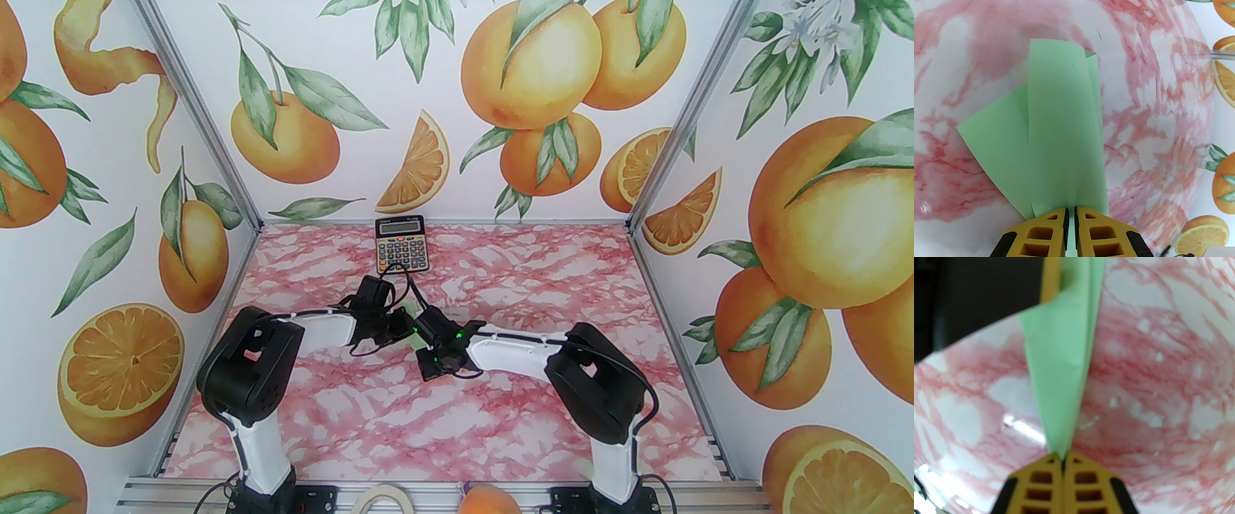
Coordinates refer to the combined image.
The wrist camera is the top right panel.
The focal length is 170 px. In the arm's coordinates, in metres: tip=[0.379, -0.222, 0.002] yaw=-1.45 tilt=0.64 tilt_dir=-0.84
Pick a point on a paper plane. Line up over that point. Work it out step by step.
Paper plane: at (1062, 125)
Where the gripper would land: (1060, 207)
Error right in the picture ≈ -0.002 m
Error up in the picture ≈ 0.049 m
Picture right, in the arm's axes = (cos(yaw), sin(yaw)) = (cos(-1.45), sin(-1.45)) = (0.121, -0.993)
Picture up, in the arm's axes = (-sin(yaw), cos(yaw)) = (0.993, 0.121)
Move = error right × picture right + error up × picture up = -0.002 × (0.121, -0.993) + 0.049 × (0.993, 0.121) = (0.048, 0.008) m
New position = tip + move = (0.379, -0.222) + (0.048, 0.008) = (0.427, -0.214) m
Distance to move = √(0.048² + 0.008²) = 0.049 m
Lined up already (within 0.02 m)? 0.049 ≥ 0.02, so no
